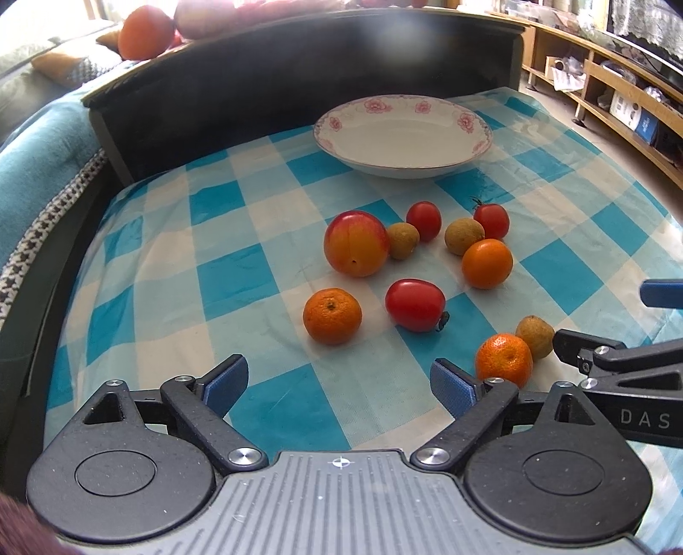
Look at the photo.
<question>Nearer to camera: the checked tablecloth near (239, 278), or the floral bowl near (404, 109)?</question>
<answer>Pretty sure it's the checked tablecloth.</answer>
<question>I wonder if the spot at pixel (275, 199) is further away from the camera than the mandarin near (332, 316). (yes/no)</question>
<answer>Yes.</answer>
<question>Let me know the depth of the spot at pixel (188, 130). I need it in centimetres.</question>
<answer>That's 35 cm.</answer>
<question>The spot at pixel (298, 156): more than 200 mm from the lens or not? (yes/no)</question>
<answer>Yes.</answer>
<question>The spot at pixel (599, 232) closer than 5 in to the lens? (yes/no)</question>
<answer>No.</answer>
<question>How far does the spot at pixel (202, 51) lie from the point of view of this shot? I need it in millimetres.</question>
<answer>The depth is 272 mm.</answer>
